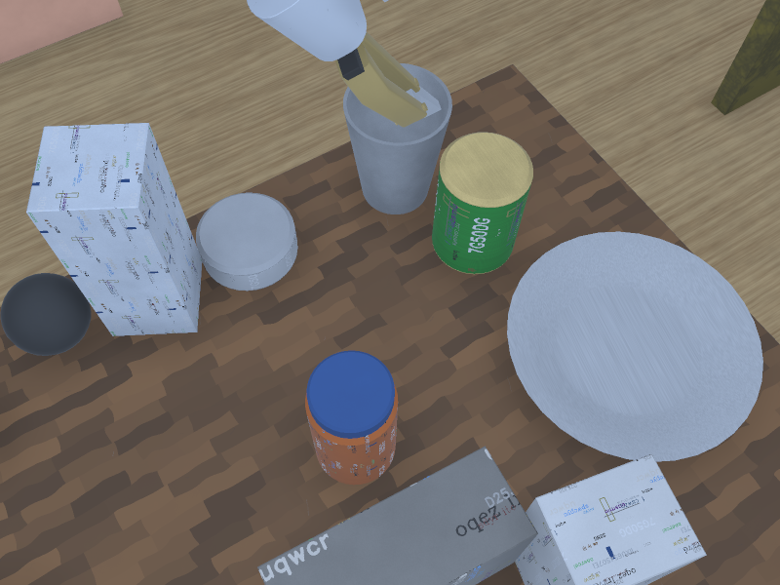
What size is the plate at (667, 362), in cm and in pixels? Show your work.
Real size ≈ 20.5 cm
Endpoints: (517, 287), (753, 405)
Size in the image = √((753 - 517)² + (405 - 287)²) = 264 px
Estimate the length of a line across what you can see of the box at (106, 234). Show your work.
Real size ≈ 10.2 cm
Endpoints: (56, 254), (180, 206)
Size in the image = √((180 - 56)² + (254 - 206)²) = 133 px
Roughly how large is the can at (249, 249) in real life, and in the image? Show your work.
Real size ≈ 8.8 cm
Endpoints: (235, 194), (259, 289)
Size in the image = √((259 - 235)² + (289 - 194)²) = 98 px
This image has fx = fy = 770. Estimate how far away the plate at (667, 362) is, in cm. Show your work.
Depth = focal length × real size / size in the image = 770 × 20.5 / 264 = 59.8 cm
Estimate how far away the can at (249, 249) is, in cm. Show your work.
Depth = focal length × real size / size in the image = 770 × 8.8 / 98 = 69.1 cm
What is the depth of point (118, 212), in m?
0.496
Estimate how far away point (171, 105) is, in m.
1.610
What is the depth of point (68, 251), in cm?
53.3
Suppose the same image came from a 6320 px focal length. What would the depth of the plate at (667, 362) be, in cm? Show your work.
Depth = focal length × real size / size in the image = 6320 × 20.5 / 264 = 490.8 cm
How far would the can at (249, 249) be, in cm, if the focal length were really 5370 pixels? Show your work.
Depth = focal length × real size / size in the image = 5370 × 8.8 / 98 = 482.2 cm
